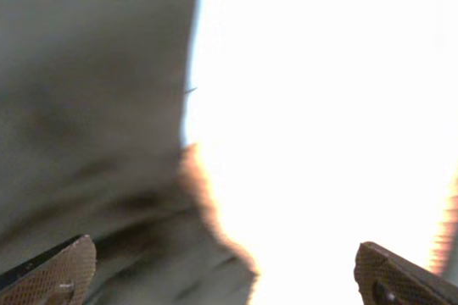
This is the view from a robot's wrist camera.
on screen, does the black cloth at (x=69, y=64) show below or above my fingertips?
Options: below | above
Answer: above
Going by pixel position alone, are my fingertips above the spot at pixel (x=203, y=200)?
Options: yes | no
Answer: no
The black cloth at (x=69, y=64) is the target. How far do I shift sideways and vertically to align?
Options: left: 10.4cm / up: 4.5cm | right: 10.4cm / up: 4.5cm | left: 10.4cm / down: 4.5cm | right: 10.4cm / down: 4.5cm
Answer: left: 10.4cm / up: 4.5cm
